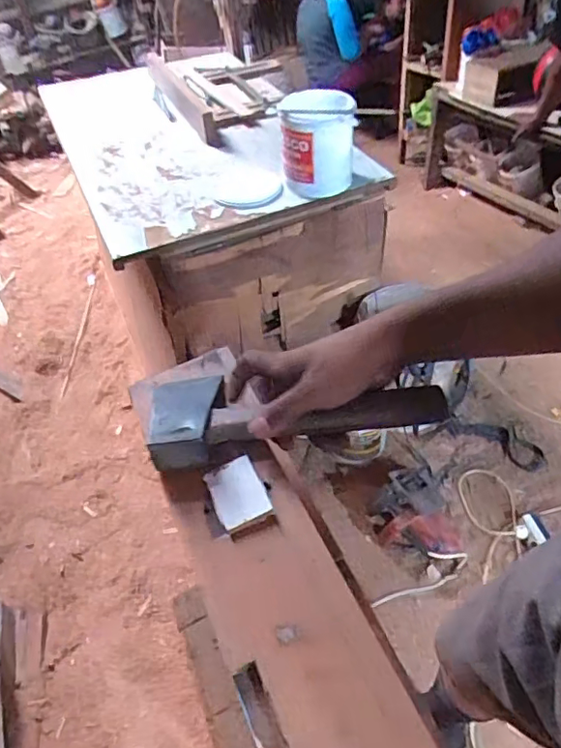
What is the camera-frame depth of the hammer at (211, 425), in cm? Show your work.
Edges: (146, 440), (443, 391)
Real size across the line of sight ≈ 27.9 cm
Apparent size = √((443 - 146)² + (440 - 391)²) = 301 px
Focal length ≈ 560 px
Distance = focal length · real size / apparent size = 560 · 27.9 / 301 = 51.9 cm
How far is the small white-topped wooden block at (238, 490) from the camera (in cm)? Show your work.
Edges: (223, 465), (249, 527)
Real size across the line of sight ≈ 5.7 cm
Apparent size = √((249 - 223)² + (527 - 465)²) = 67 px
Distance = focal length · real size / apparent size = 560 · 5.7 / 67 = 47.6 cm
